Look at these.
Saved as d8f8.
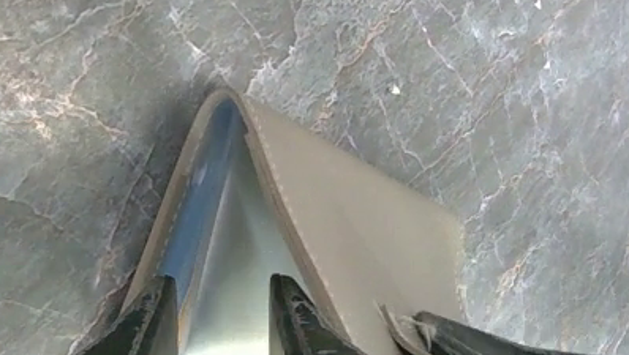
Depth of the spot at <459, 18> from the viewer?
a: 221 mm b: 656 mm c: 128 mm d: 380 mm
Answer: a
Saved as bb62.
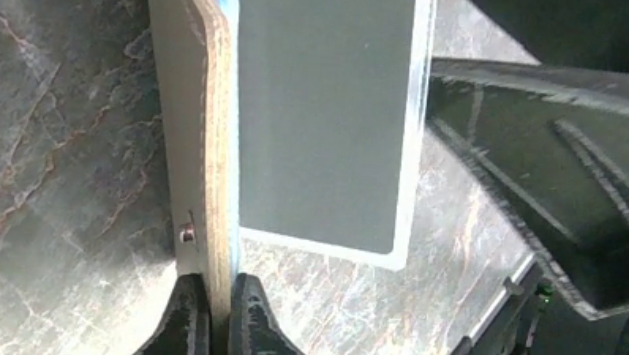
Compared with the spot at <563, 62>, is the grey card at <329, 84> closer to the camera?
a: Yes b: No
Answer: a
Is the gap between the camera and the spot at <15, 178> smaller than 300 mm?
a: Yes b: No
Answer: a
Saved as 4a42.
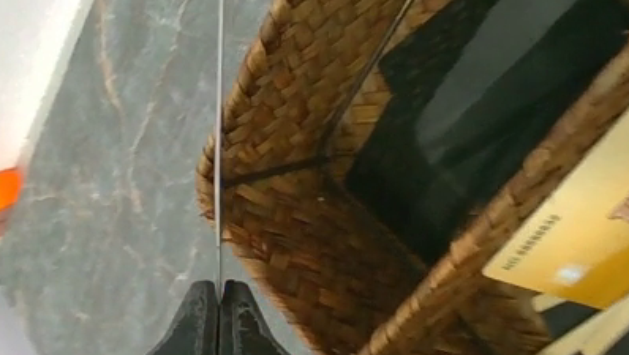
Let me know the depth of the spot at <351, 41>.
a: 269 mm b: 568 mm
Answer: a
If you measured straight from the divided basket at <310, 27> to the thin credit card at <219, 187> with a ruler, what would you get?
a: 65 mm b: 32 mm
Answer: a
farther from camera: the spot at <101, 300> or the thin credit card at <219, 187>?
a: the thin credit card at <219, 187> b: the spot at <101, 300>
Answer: b
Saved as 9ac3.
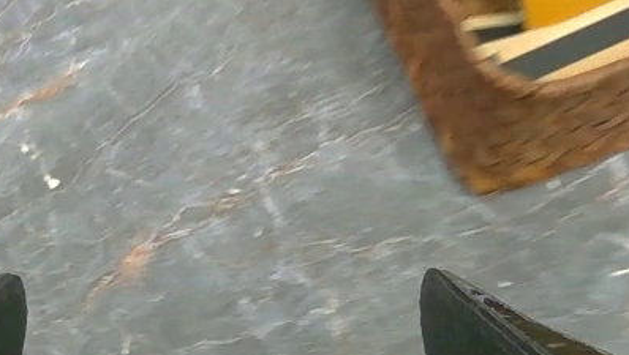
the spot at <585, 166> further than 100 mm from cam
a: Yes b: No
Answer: a
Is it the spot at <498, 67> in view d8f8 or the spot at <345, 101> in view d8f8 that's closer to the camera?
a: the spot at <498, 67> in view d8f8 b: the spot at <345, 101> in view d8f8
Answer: b
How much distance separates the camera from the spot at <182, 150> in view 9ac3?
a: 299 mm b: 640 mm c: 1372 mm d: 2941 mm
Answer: a
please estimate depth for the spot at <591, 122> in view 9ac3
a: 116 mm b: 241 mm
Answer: b
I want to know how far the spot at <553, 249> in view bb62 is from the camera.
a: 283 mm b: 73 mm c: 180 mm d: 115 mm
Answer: c
